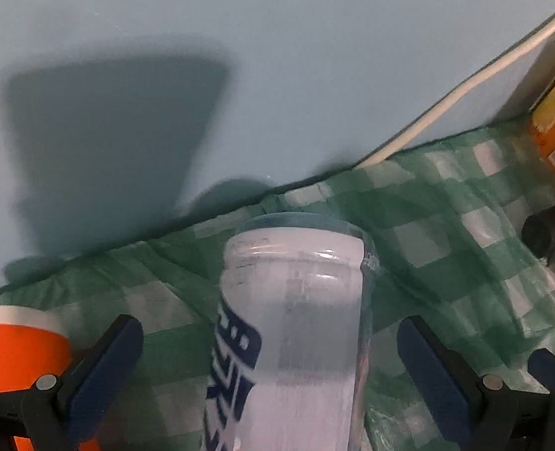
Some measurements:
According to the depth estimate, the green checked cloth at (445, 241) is 18 centimetres from the camera.
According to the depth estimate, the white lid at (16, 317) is 10 centimetres from the camera.
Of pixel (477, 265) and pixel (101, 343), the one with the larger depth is pixel (477, 265).
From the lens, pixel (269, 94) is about 12 centimetres away.
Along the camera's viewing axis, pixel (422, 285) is 17 centimetres out.
